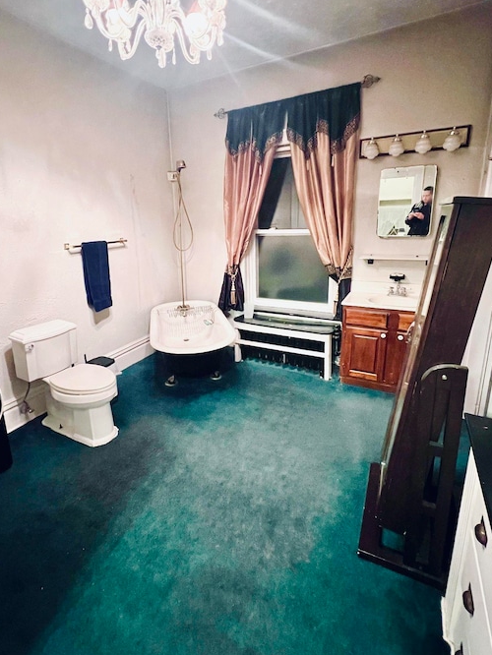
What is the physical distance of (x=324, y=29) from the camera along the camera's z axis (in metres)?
2.29

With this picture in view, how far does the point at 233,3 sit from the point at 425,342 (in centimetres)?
234

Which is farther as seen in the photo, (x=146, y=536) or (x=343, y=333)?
(x=343, y=333)

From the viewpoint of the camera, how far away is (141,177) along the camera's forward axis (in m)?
3.07

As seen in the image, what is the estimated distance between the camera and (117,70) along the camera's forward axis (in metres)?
2.64

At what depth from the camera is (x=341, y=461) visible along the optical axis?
6.86 ft

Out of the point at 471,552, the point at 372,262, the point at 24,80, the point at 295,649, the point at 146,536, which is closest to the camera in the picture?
the point at 471,552

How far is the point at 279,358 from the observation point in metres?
3.34

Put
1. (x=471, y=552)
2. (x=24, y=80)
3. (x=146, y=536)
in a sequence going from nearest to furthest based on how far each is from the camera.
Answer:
(x=471, y=552), (x=146, y=536), (x=24, y=80)

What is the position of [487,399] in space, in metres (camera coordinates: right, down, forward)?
(1.48, 0.43, 2.18)

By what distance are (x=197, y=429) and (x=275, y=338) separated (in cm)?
125

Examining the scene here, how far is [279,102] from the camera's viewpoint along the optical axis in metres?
2.80

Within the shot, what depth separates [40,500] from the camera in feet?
5.76

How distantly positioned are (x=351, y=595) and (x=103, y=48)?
374 centimetres

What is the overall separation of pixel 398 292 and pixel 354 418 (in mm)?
1144

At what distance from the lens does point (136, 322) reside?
3.32 meters

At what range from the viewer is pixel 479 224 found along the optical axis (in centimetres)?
109

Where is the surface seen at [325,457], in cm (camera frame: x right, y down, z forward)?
(47, 78, 212)

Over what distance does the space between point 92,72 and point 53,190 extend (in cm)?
108

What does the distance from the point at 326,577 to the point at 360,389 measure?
1628 mm

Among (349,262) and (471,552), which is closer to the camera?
(471,552)

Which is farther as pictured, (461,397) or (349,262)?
(349,262)

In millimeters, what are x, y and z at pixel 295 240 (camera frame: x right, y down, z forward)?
(487, -893, 3265)
